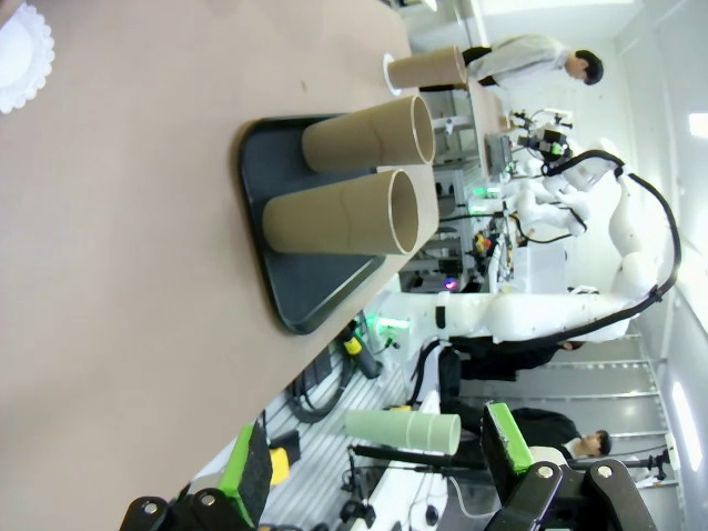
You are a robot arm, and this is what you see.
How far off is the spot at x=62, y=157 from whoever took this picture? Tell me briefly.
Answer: Roughly 0.233 m from the viewpoint.
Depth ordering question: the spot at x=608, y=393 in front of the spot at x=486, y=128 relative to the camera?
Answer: Nope
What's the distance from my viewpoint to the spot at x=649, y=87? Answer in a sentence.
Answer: It's about 3.195 m away.
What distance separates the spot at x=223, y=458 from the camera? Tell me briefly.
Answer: About 0.552 m from the camera.
